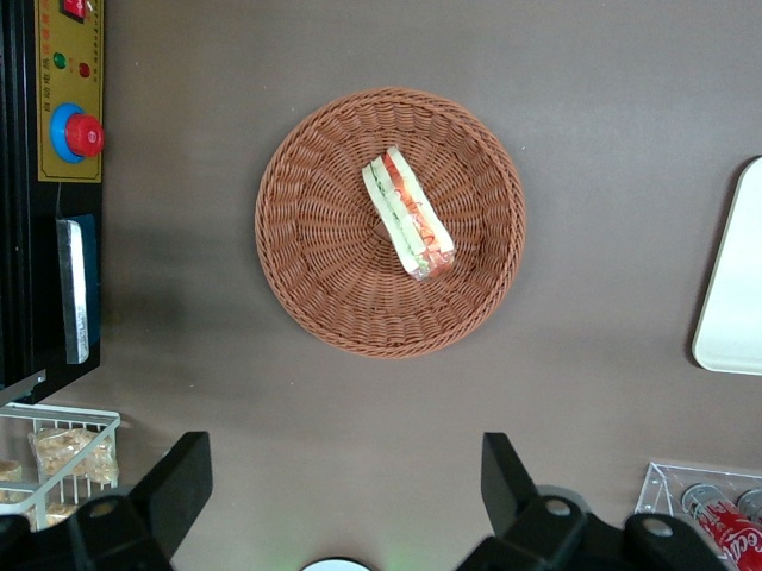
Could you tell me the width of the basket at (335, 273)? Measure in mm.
Around 292 mm.
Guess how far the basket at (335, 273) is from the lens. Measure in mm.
Around 560 mm.
